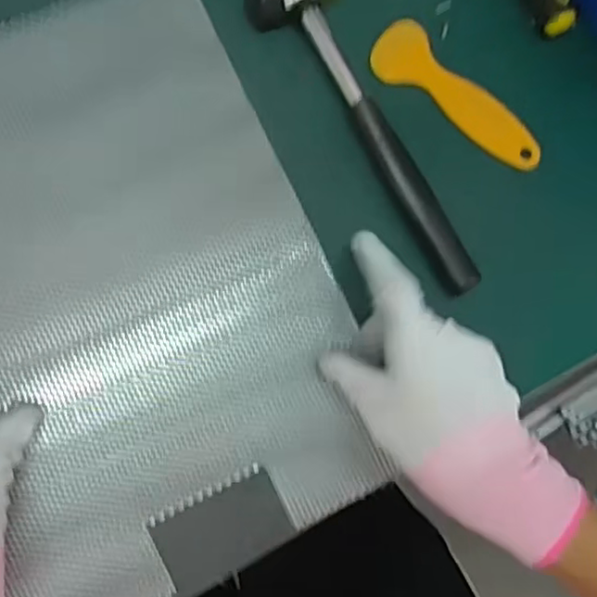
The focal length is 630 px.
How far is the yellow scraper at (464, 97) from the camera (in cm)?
40.0
